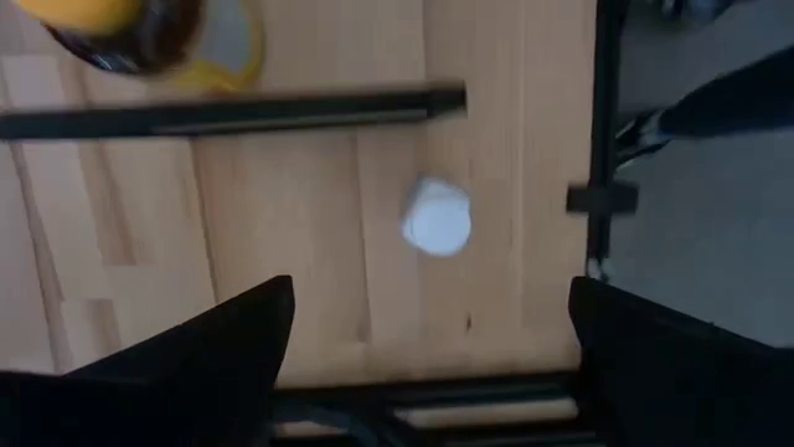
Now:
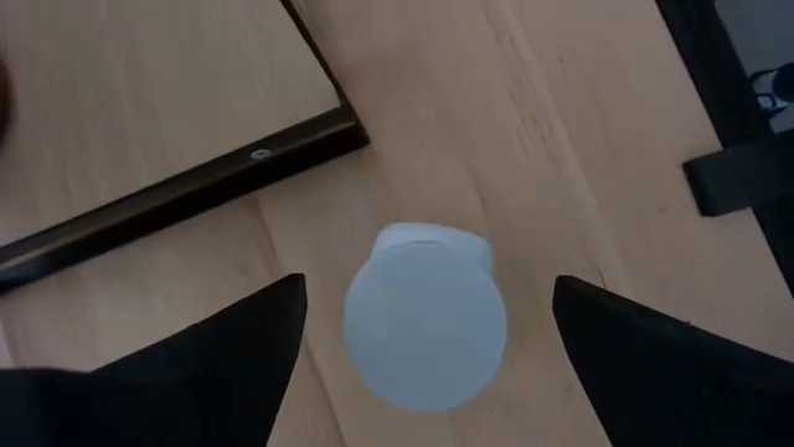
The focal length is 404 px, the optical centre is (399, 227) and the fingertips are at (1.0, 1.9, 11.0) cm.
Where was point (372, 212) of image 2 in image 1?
[415, 162]
